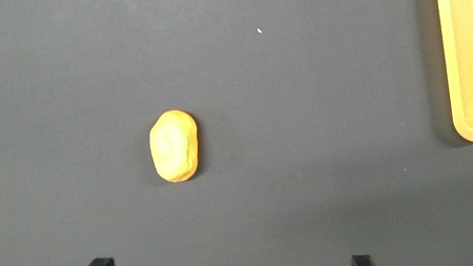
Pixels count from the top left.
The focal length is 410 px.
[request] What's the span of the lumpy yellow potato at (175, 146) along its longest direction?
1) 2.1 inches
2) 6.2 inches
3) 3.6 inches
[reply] 3)
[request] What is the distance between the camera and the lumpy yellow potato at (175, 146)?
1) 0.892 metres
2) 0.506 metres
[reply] 2)
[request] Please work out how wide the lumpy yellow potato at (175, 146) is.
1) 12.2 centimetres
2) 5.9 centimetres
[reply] 2)
